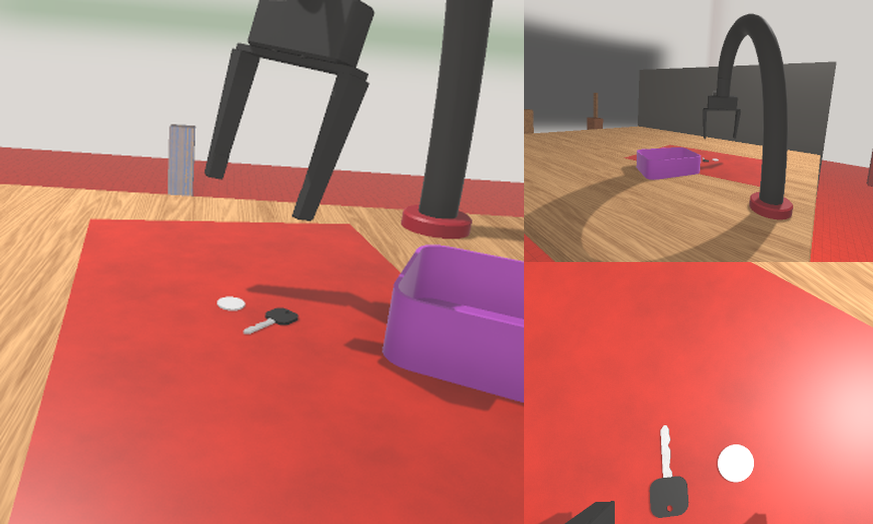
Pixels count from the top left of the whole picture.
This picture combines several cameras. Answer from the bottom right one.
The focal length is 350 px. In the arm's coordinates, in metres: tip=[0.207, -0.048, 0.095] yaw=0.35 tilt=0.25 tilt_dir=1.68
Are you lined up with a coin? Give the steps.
Coin: pixel (736, 463)
Going straight down, the gripper lands at: (742, 496)
Offset right in the image ≈ -0.004 m
Offset up in the image ≈ 0.021 m
Image right, in the arm's axes = (cos(yaw), sin(yaw)) = (cos(0.35), sin(0.35)) = (0.939, 0.343)
Image up, in the arm's axes = (-sin(yaw), cos(yaw)) = (-0.343, 0.939)
Move = offset right × image right + offset up × image up = -0.004 × (0.939, 0.343) + 0.021 × (-0.343, 0.939) = (-0.011, 0.018) m
Goal = tip + move = (0.207, -0.048) + (-0.011, 0.018) = (0.196, -0.030) m
Distance to move = √((-0.011)² + 0.018²) = 0.021 m
Lined up (within 0.02 m)? 0.021 ≥ 0.02, so no
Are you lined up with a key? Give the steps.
Key: pixel (668, 486)
Going straight down, the gripper lands at: (742, 496)
Offset right in the image ≈ -0.048 m
Offset up in the image ≈ 0.006 m
Image right, in the arm's axes = (cos(yaw), sin(yaw)) = (cos(0.35), sin(0.35)) = (0.939, 0.343)
Image up, in the arm's axes = (-sin(yaw), cos(yaw)) = (-0.343, 0.939)
Move = offset right × image right + offset up × image up = -0.048 × (0.939, 0.343) + 0.006 × (-0.343, 0.939) = (-0.047, -0.011) m
Goal = tip + move = (0.207, -0.048) + (-0.047, -0.011) = (0.160, -0.059) m
Distance to move = √((-0.047)² + (-0.011)²) = 0.048 m
Lined up (within 0.02 m)? 0.048 ≥ 0.02, so no
